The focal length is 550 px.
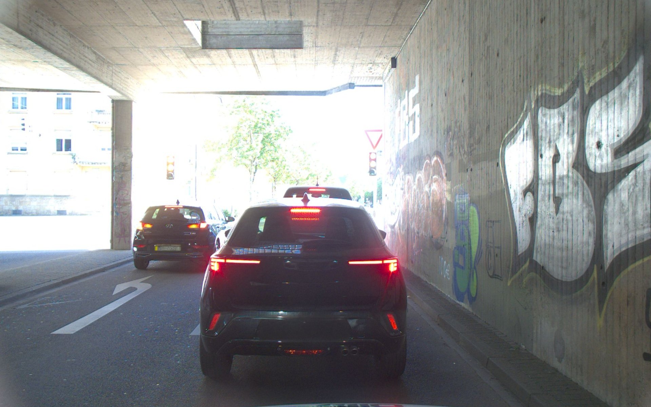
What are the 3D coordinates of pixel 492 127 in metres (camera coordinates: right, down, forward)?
(1.94, -0.84, 6.57)

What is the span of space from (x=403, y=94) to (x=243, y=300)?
929 cm

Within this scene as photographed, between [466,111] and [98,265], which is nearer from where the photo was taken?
[466,111]

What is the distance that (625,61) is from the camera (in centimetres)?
386

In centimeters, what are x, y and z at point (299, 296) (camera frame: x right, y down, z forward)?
(-24, 71, 423)

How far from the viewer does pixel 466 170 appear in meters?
7.66

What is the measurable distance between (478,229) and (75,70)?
9.23 metres

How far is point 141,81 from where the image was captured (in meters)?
15.6

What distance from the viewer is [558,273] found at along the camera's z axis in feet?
15.9

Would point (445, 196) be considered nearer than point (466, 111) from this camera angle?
No

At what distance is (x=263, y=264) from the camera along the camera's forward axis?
4.28 m

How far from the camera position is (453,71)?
8.40m

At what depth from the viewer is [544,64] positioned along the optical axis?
519 cm

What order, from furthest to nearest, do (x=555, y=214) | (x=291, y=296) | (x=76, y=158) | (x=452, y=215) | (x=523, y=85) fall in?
1. (x=76, y=158)
2. (x=452, y=215)
3. (x=523, y=85)
4. (x=555, y=214)
5. (x=291, y=296)

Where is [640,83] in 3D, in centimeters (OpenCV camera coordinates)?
(208, -74, 368)

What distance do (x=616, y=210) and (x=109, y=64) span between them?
41.2ft

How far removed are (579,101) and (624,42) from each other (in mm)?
700

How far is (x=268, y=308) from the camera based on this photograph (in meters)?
4.23

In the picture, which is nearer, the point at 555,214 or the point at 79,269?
the point at 555,214

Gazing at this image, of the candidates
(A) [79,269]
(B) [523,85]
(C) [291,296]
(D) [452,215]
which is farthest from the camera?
(A) [79,269]

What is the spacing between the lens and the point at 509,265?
6.02 metres

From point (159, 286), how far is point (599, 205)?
762 cm

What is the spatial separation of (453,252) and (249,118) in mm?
46392
